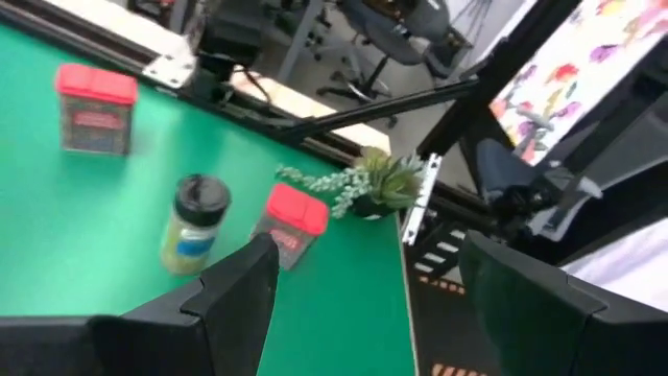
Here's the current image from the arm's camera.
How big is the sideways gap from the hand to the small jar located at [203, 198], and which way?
12.1cm to the left
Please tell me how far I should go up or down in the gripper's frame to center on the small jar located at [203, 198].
4.5cm down
